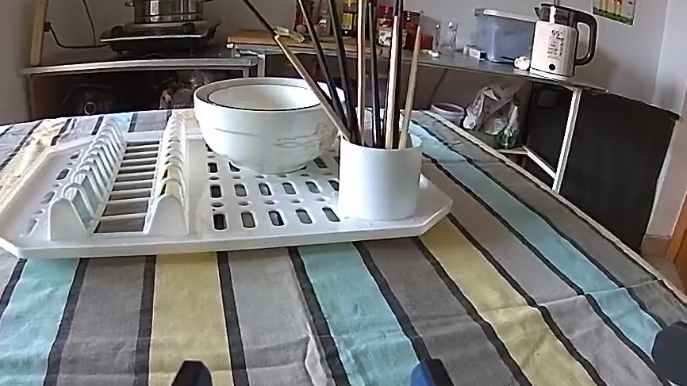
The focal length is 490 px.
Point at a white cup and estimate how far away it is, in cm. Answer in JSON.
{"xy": [380, 177], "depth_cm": 37.1}
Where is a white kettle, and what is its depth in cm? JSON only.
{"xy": [558, 42], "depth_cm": 125.7}
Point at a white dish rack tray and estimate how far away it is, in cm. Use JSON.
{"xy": [94, 248], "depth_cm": 31.8}
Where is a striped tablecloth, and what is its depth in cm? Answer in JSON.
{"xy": [237, 335], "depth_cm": 27.3}
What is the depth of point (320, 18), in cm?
163.0
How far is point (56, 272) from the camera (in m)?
0.313
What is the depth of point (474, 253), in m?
0.377
